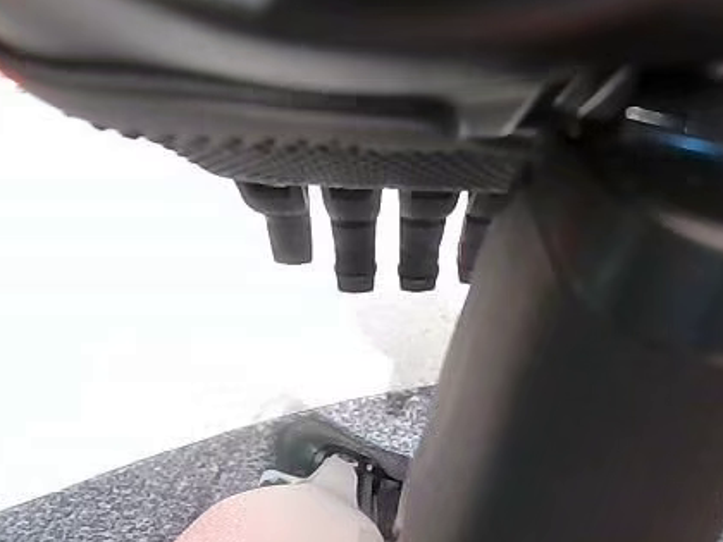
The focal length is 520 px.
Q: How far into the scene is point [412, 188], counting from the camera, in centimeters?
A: 8.5 cm or so.
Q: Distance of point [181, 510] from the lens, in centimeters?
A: The camera is 45.6 cm from point [181, 510].
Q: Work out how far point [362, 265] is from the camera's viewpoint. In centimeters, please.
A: That's 18.8 cm.
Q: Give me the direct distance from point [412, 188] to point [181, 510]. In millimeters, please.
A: They're about 466 mm apart.
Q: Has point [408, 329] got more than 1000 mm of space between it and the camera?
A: no
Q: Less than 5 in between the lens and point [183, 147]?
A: yes
